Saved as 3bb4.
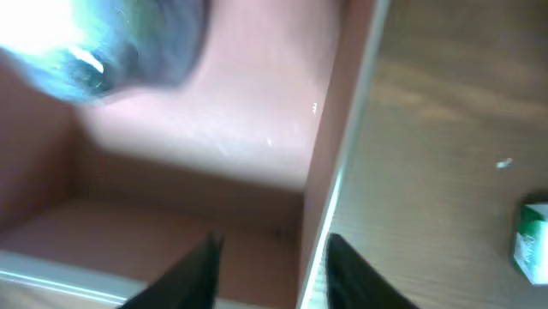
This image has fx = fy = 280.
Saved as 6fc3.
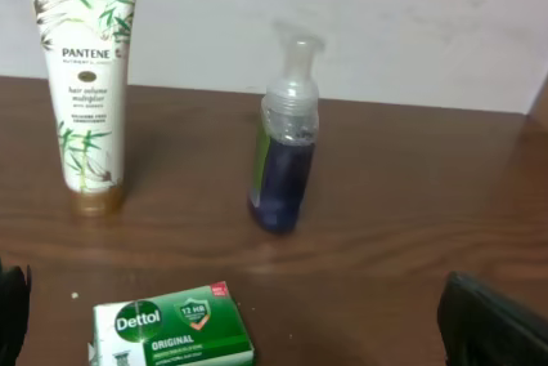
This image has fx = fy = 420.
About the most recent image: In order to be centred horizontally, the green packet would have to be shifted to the right.
